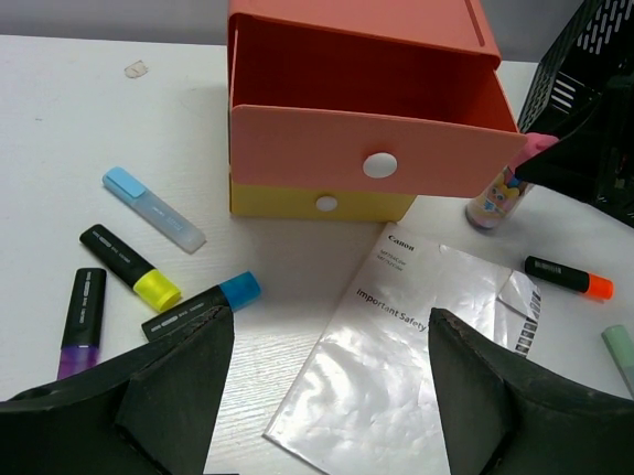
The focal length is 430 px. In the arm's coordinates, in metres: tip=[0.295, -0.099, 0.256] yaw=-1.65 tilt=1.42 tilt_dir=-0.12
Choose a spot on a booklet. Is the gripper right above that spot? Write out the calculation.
Booklet: pixel (358, 410)
Spot straight below the gripper: (263, 434)
Error right in the picture ≈ 0.080 m
Error up in the picture ≈ 0.023 m
Picture right, in the arm's axes = (cos(yaw), sin(yaw)) = (cos(-1.65), sin(-1.65)) = (-0.079, -0.997)
Picture up, in the arm's axes = (-sin(yaw), cos(yaw)) = (0.997, -0.079)
Move = error right · picture right + error up · picture up = 0.080 · (-0.079, -0.997) + 0.023 · (0.997, -0.079) = (0.017, -0.082) m
Target = tip + move = (0.295, -0.099) + (0.017, -0.082) = (0.312, -0.181) m
Length of the move = √(0.017² + (-0.082)²) = 0.084 m
Lined up (within 0.02 m)? 0.084 ≥ 0.02, so no
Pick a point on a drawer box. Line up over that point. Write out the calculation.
Drawer box: pixel (344, 83)
Spot straight below the gripper: (263, 434)
Error right in the picture ≈ 0.025 m
Error up in the picture ≈ 0.235 m
Picture right, in the arm's axes = (cos(yaw), sin(yaw)) = (cos(-1.65), sin(-1.65)) = (-0.079, -0.997)
Picture up, in the arm's axes = (-sin(yaw), cos(yaw)) = (0.997, -0.079)
Move = error right · picture right + error up · picture up = 0.025 · (-0.079, -0.997) + 0.235 · (0.997, -0.079) = (0.232, -0.043) m
Target = tip + move = (0.295, -0.099) + (0.232, -0.043) = (0.527, -0.142) m
Length of the move = √(0.232² + (-0.043)²) = 0.236 m
Already lined up (within 0.02 m)? 0.236 ≥ 0.02, so no
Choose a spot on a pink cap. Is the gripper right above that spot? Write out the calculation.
Pink cap: pixel (537, 142)
Spot straight below the gripper: (263, 434)
Error right in the picture ≈ 0.220 m
Error up in the picture ≈ 0.249 m
Picture right, in the arm's axes = (cos(yaw), sin(yaw)) = (cos(-1.65), sin(-1.65)) = (-0.079, -0.997)
Picture up, in the arm's axes = (-sin(yaw), cos(yaw)) = (0.997, -0.079)
Move = error right · picture right + error up · picture up = 0.220 · (-0.079, -0.997) + 0.249 · (0.997, -0.079) = (0.231, -0.239) m
Target = tip + move = (0.295, -0.099) + (0.231, -0.239) = (0.526, -0.338) m
Length of the move = √(0.231² + (-0.239)²) = 0.332 m
Lined up (within 0.02 m)? 0.332 ≥ 0.02, so no
